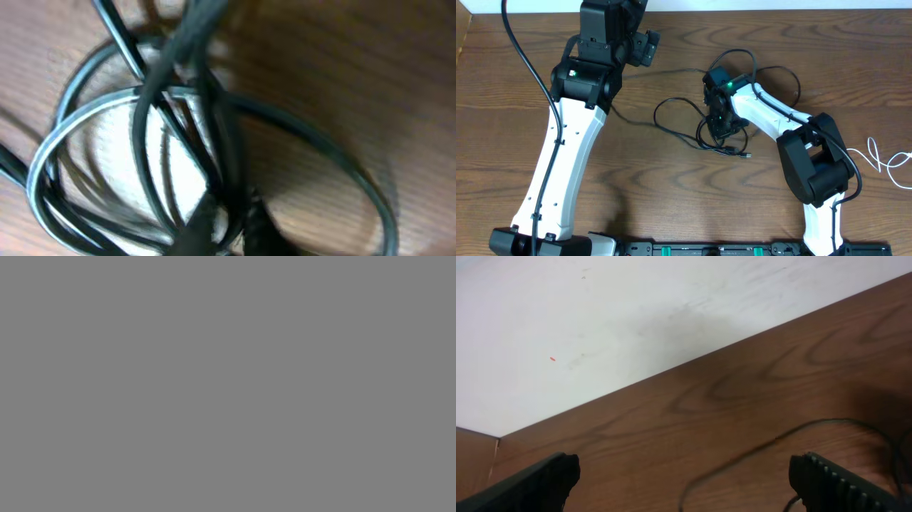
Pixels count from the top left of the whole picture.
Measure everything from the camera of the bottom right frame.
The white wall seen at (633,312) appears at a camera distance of 40 centimeters.
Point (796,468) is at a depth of 9 centimeters.
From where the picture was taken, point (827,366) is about 43 centimeters away.
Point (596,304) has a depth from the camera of 37 centimeters.
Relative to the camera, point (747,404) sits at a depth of 45 centimeters.
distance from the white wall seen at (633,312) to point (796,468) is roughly 37 centimeters
